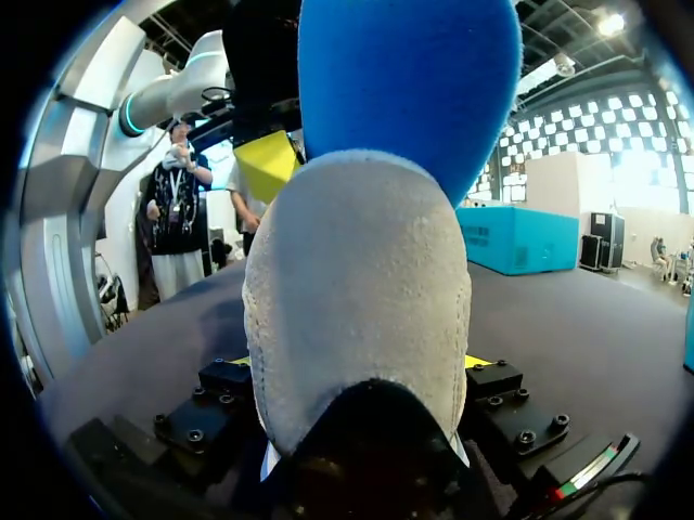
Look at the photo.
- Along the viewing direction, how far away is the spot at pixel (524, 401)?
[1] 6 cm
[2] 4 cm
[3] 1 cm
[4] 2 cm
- [1] 6 cm
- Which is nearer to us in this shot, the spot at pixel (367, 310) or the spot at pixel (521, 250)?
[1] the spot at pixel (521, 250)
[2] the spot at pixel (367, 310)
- [2] the spot at pixel (367, 310)
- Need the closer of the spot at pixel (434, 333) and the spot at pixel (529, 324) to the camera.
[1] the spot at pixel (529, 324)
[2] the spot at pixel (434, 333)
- [2] the spot at pixel (434, 333)
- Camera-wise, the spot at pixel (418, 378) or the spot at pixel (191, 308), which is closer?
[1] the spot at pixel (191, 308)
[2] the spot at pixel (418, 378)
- [2] the spot at pixel (418, 378)
